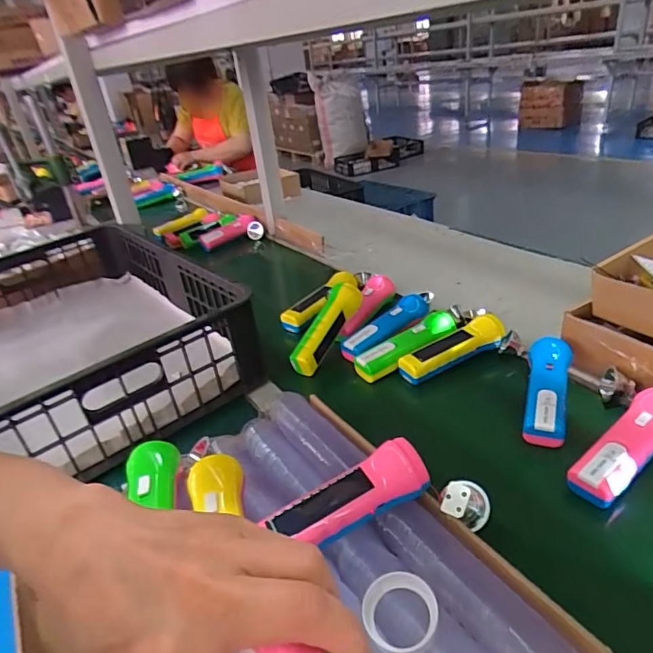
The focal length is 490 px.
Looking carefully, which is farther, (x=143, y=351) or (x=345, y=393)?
(x=345, y=393)

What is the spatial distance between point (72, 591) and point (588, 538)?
18.20 inches

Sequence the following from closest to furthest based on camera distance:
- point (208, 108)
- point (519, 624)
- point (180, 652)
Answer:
point (180, 652), point (519, 624), point (208, 108)

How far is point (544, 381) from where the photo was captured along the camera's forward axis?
0.592 metres

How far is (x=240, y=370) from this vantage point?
0.678 metres

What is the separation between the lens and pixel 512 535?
522 millimetres

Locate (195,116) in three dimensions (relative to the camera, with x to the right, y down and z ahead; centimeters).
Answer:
(-67.2, -107.8, 252.0)

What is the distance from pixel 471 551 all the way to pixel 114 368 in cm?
41.7

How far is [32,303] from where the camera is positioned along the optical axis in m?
1.029

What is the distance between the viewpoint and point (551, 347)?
0.636 m

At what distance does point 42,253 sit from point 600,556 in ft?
3.475

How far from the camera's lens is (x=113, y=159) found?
102.7cm

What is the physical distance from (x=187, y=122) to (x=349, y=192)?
107.0 centimetres

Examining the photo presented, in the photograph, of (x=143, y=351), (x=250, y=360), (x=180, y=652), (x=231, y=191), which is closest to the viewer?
(x=180, y=652)

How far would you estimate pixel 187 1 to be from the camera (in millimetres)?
515

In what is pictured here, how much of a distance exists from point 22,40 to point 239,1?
84.19 inches

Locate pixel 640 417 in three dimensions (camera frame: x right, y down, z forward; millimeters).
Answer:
(330, 96, 517)

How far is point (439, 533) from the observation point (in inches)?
16.28

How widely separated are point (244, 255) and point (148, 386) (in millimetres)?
780

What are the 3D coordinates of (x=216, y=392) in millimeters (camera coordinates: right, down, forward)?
(-150, 90, 669)

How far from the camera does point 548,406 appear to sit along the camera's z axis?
55.8 cm

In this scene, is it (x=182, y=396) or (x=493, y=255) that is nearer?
(x=182, y=396)

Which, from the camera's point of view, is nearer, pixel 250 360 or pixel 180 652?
pixel 180 652
